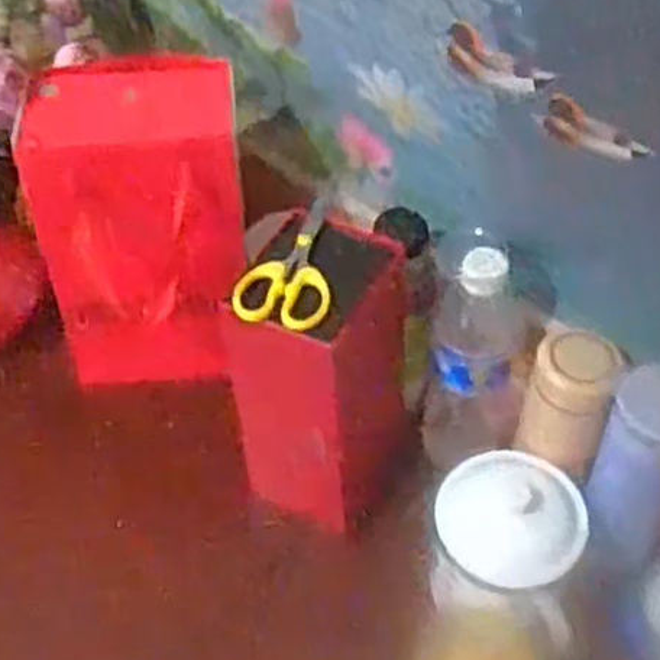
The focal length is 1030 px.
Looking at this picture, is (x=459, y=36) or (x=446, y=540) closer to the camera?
(x=459, y=36)

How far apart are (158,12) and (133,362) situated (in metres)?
0.302

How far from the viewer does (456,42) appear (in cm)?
60.9

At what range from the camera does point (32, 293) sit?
0.936 meters

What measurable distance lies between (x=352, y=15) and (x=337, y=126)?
0.418 feet

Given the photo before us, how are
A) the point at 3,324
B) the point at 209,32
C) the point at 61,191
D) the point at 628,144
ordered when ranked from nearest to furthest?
the point at 628,144
the point at 61,191
the point at 209,32
the point at 3,324

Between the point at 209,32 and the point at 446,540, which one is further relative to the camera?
the point at 209,32

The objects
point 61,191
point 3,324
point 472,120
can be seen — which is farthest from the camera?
point 3,324

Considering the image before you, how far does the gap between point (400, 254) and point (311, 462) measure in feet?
0.791

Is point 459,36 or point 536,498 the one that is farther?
point 536,498

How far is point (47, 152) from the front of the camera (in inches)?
28.55

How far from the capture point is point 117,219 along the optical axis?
76.2 cm

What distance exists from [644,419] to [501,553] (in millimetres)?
131

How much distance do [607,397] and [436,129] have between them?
0.213 m

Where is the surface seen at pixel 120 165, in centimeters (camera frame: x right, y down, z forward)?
(-14.7, -11.6, 73.2)

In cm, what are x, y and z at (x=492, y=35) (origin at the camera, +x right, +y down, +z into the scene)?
(9.4, -16.9, 58.7)

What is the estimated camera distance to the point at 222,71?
75.2 centimetres

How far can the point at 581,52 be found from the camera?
554mm

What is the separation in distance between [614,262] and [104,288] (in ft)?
1.299

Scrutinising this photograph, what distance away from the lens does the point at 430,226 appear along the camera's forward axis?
777 mm

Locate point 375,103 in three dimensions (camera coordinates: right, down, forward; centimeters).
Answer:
(3.3, -16.2, 73.6)

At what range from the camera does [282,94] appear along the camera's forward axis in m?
0.824

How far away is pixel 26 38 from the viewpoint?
83.6 centimetres
